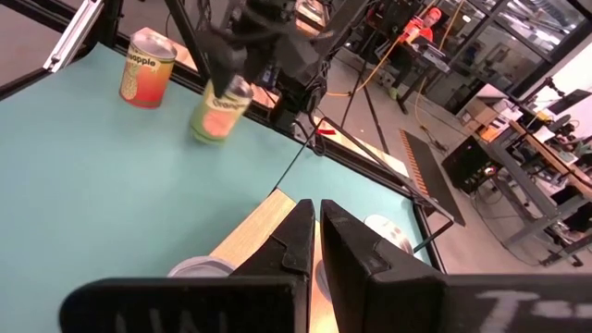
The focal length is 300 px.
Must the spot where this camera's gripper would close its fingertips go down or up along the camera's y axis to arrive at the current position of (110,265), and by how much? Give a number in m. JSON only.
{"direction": "down", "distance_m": 0.084}

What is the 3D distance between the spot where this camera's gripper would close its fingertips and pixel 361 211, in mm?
496

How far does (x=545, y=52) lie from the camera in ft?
12.729

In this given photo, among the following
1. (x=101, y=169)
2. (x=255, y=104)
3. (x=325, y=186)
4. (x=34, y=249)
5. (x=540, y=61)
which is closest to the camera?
(x=34, y=249)

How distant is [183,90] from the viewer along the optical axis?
57.6 cm

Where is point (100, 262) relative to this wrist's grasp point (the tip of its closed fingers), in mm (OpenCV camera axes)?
(-206, 79, 189)

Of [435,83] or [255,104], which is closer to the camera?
[255,104]

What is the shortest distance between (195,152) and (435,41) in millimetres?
4537

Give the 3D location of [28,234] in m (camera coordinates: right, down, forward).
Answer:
(-0.255, 0.067, 0.284)

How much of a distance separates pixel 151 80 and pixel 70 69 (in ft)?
0.423

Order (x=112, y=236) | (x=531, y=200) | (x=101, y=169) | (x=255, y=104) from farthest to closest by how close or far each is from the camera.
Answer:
(x=531, y=200) → (x=255, y=104) → (x=101, y=169) → (x=112, y=236)

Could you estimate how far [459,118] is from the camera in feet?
15.363

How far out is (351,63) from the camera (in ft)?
15.078

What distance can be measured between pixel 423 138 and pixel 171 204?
4.275 metres

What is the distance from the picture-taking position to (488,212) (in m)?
3.365

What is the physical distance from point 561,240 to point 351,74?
3261 mm

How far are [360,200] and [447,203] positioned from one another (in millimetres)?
2842

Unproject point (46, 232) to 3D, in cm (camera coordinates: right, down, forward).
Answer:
(-24.5, 6.7, 29.2)

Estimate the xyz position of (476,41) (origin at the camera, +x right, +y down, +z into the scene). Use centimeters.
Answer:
(249.5, -170.0, 407.7)

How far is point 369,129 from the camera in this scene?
337.7 centimetres

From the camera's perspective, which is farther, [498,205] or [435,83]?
[435,83]

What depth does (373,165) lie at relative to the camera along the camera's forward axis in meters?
0.734

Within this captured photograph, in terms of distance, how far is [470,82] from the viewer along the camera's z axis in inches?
173.52

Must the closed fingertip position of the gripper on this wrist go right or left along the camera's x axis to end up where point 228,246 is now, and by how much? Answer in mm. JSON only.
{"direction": "left", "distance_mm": 85}

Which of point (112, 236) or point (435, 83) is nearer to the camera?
point (112, 236)

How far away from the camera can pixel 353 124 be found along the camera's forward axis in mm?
3276

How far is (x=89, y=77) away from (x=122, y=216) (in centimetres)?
27.2
